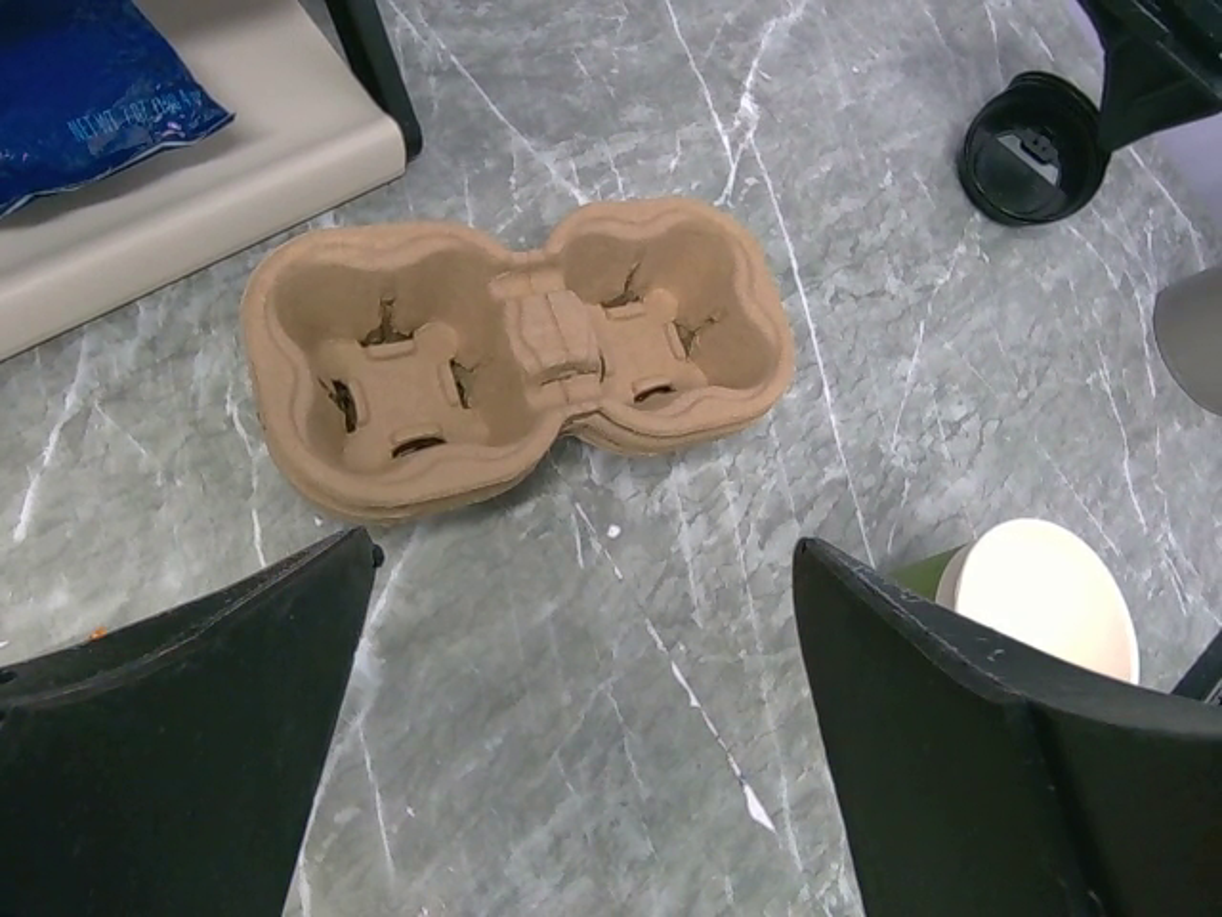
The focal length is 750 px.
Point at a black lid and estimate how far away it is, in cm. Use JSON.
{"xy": [1033, 161], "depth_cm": 49.9}
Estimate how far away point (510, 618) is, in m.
0.32
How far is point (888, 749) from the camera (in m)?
0.10
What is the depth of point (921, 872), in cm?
8.8
